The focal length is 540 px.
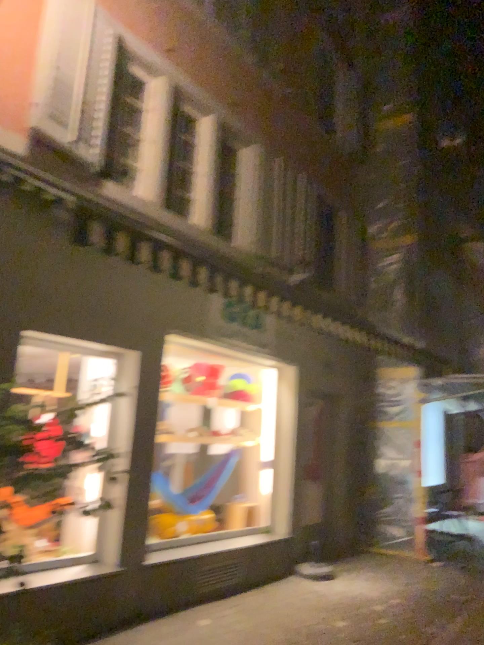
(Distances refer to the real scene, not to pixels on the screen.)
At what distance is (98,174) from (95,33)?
3.40 ft

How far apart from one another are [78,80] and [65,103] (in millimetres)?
195

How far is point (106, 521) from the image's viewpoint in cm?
422

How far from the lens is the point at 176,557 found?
4.57 meters

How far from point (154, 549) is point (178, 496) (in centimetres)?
49

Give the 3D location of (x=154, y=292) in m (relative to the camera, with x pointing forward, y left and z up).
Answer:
(4.68, 0.75, 0.20)

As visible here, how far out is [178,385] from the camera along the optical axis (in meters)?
4.84

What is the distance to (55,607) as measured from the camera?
12.5 feet

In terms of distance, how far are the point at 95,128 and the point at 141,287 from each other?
1.30 meters

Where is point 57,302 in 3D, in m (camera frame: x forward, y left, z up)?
(4.17, 1.41, 0.10)

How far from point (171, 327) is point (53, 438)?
7.38 ft

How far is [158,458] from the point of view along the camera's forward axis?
4.64 metres

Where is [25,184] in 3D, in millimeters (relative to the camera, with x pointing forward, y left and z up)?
(3959, 1576, 962)

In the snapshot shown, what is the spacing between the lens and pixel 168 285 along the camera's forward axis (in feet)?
15.5

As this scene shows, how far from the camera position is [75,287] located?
4.25 metres

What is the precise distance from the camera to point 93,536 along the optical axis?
13.9 ft

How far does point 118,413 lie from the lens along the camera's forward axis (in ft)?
14.9
